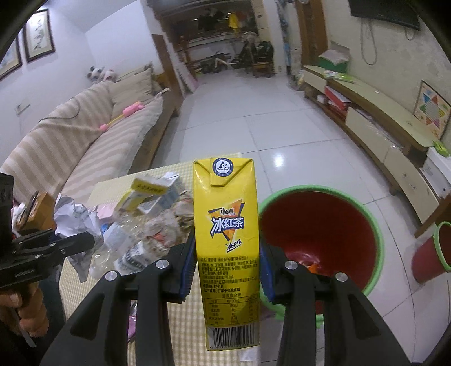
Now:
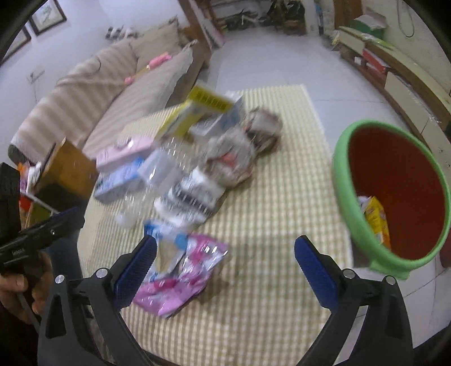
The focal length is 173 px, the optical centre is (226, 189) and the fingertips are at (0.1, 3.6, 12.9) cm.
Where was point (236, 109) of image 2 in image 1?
[173, 189]
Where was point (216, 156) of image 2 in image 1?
[151, 235]
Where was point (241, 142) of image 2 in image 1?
[169, 223]
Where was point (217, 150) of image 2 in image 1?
[151, 231]
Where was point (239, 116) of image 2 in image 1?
[178, 192]
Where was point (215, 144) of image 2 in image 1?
[149, 227]
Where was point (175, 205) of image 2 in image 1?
[127, 267]
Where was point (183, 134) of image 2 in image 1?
[134, 209]
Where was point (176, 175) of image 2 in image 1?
[129, 243]
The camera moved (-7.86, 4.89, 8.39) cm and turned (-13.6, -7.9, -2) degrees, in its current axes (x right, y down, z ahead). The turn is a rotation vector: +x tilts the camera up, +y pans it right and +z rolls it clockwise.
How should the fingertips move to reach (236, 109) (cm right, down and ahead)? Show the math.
Match in image 1: (173, 189)
Lens distortion: small
Without the rotation = (173, 189) rotated by (13.6, 7.9, 2) degrees = (198, 146)
Shift in x = 198 - 236 = -38 px
Pixels from centre = 198 - 226 = -28 px
Depth = (focal length * move right - pixels from centre * move ahead) / shift = (173 * (-7.86) - (-28) * 8.39) / (-38) = (-1359.78 - (-234.92)) / (-38) = -1124.86 / (-38) = 29.6 cm
Right of the camera ~ 1.9 cm
Down from the camera ~ -14.7 cm
From the fingertips = (right, down, depth) - fingertips = (1.9, -14.7, 29.6) - (0.1, 3.6, 12.9) = (1.8, -18.3, 16.7) cm
Between the fingers? no
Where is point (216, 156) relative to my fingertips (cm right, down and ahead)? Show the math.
Match in image 1: (151, 235)
Lens distortion: too large to triangulate
Depth ~ 21.3 cm
Right of the camera = (x - centre x) * depth / focal length = (216 - 226) * 21.3 / 173 = -1.2 cm
Down from the camera = (y - centre y) * depth / focal length = (156 - 189) * 21.3 / 173 = -4.1 cm
From the fingertips = (right, down, depth) - fingertips = (-1.2, -4.1, 21.3) - (0.1, 3.6, 12.9) = (-1.3, -7.7, 8.4) cm
Between the fingers? no
